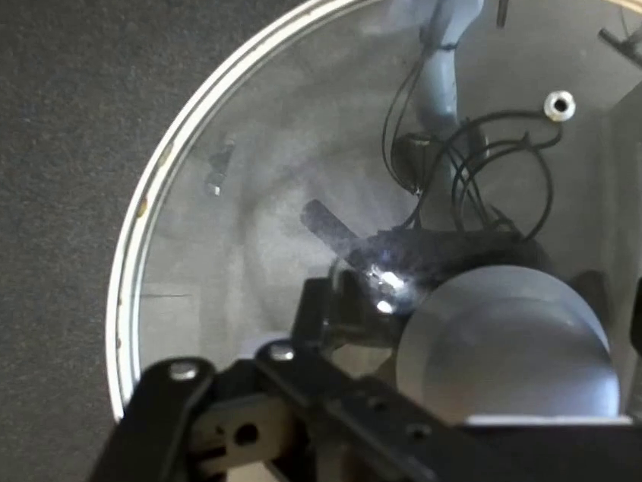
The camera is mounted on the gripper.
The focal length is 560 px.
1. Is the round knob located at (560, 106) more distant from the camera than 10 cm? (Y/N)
Y
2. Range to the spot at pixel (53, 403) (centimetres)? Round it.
roughly 22 cm
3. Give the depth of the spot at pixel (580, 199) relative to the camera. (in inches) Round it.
roughly 7 in
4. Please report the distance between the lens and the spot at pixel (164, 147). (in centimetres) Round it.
roughly 21 cm
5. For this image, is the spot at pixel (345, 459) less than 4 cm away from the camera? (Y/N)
N
